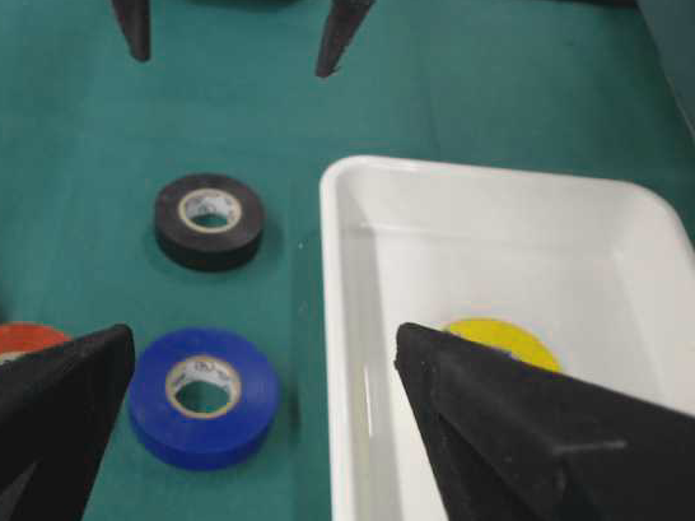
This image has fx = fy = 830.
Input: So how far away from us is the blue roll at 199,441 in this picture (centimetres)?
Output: 38.4 centimetres
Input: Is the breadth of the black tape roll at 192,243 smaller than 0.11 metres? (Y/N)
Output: Y
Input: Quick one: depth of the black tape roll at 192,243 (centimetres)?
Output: 46.3 centimetres
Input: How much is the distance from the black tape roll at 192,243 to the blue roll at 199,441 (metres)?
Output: 0.127 metres
